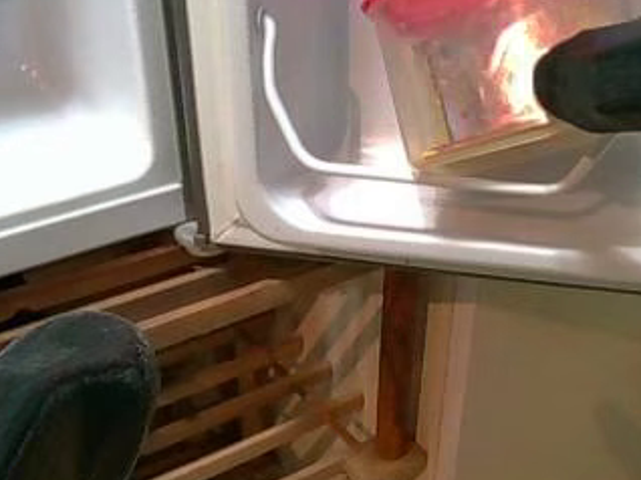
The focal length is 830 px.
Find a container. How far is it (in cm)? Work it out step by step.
Location: (466, 13)
Endpoints: (389, 85), (639, 8)
Apparent span = sqrt((639 - 389)**2 + (85 - 8)**2) = 262 px
Actual span ~ 8.0 cm
Distance = focal length * actual span / apparent span = 830 * 8.0 / 262 = 25.3 cm
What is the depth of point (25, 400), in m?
0.070
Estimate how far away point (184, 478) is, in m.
0.548
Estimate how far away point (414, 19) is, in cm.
26.3
